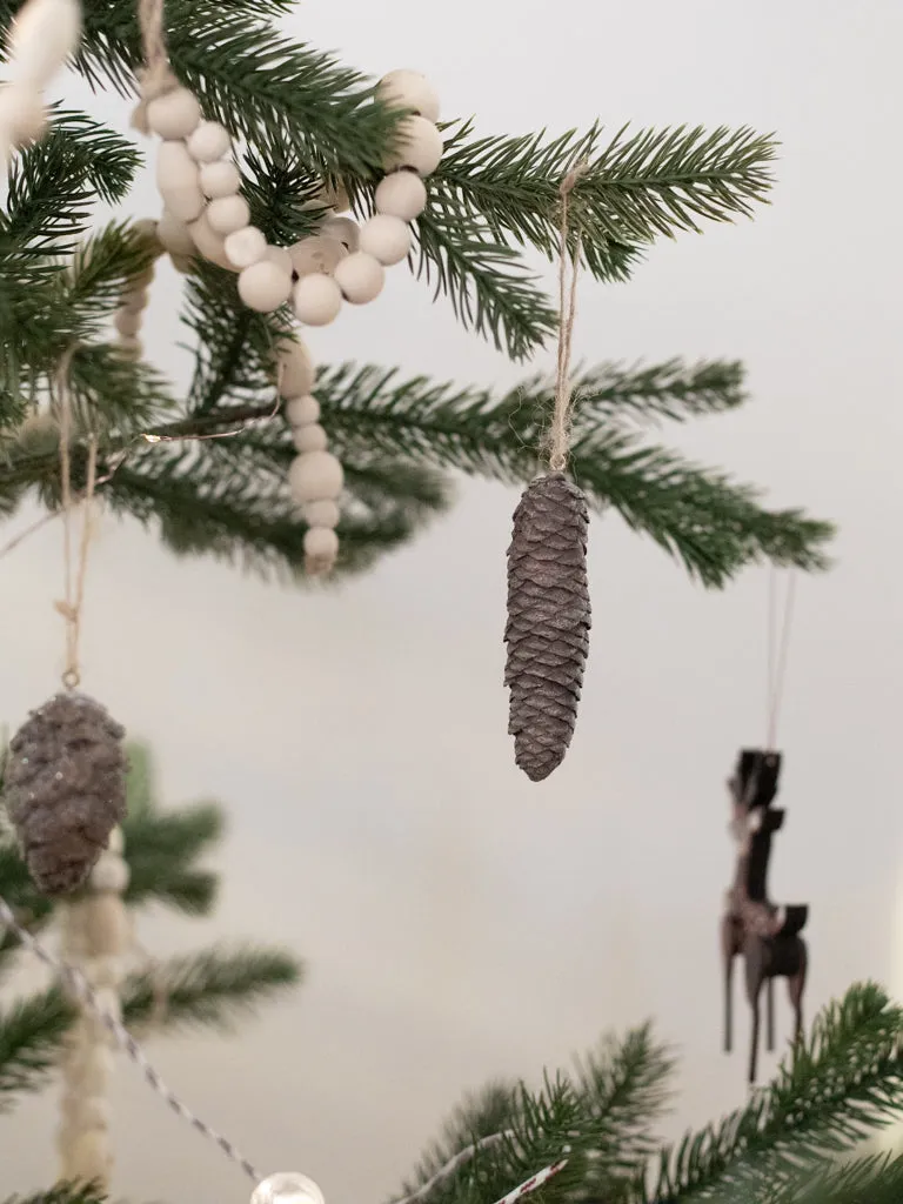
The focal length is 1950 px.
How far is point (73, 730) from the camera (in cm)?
49.8
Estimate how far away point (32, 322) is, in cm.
44.2
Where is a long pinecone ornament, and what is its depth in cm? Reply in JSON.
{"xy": [546, 621], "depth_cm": 47.5}
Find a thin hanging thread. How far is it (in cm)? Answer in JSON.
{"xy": [88, 521], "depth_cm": 52.8}
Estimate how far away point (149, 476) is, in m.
0.62
